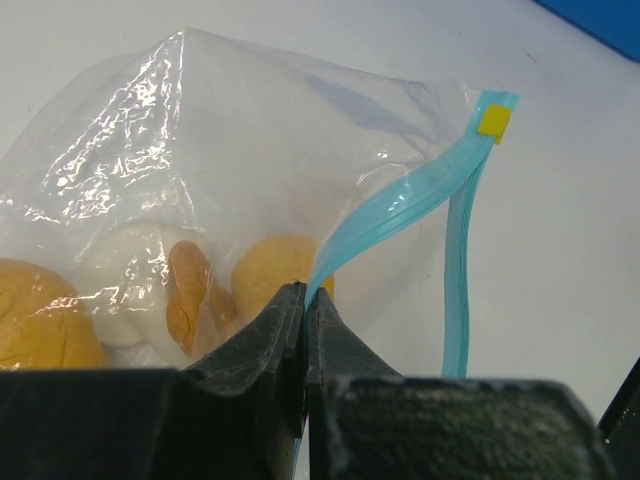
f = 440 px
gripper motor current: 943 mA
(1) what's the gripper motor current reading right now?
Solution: 943 mA
(2) Tell me if the zip-top bag located at (x=223, y=140) is nearer to the camera than 0.22 m. Yes or no?
Solution: no
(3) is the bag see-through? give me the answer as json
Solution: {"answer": "yes"}
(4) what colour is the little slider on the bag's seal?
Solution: the slider is yellow.
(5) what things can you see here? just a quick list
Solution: clear zip bag, roundish items inside it, dark gripper, pale surface, something blue in the corner
